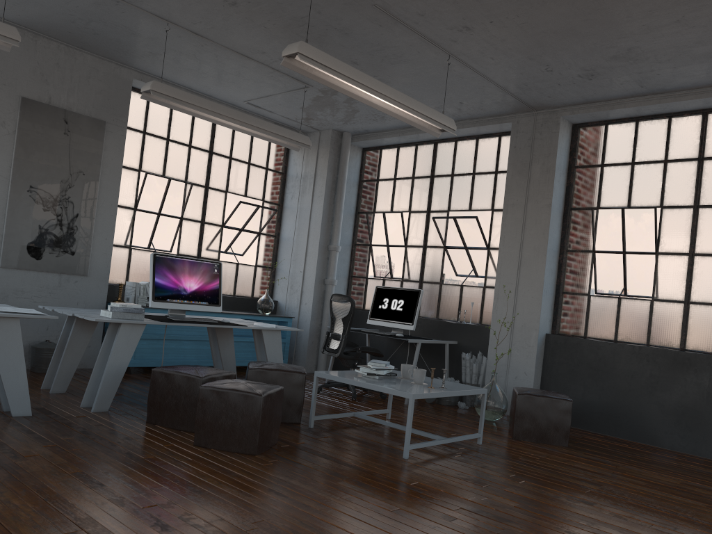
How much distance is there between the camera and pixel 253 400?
387 centimetres

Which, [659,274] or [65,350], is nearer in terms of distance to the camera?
[65,350]

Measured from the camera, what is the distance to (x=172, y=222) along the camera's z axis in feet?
24.8

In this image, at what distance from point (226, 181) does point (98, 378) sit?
3.91 metres

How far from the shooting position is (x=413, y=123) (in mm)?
5199

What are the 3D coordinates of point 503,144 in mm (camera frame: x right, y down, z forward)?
(1728, -1628, 7209)

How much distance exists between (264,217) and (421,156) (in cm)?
223

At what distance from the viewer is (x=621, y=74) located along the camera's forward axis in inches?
213

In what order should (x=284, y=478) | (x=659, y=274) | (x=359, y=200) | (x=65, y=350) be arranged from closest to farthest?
1. (x=284, y=478)
2. (x=65, y=350)
3. (x=659, y=274)
4. (x=359, y=200)

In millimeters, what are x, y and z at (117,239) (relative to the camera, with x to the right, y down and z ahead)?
(-2717, -509, 7031)

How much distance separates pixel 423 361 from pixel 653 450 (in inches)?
109

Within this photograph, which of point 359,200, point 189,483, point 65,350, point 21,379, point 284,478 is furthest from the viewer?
point 359,200

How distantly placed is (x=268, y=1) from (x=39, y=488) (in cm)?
375

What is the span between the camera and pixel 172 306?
5.39m

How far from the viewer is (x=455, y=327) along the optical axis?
7.24 metres

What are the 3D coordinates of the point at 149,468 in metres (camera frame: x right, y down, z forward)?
(-1.13, 1.01, 3.38)

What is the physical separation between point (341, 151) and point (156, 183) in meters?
2.48

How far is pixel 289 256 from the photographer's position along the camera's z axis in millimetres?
8559

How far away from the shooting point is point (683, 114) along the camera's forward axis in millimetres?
5888

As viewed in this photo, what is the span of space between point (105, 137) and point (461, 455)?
4.87 metres

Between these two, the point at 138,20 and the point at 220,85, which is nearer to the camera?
the point at 138,20

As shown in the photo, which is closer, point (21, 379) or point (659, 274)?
point (21, 379)

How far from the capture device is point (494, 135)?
7.27m
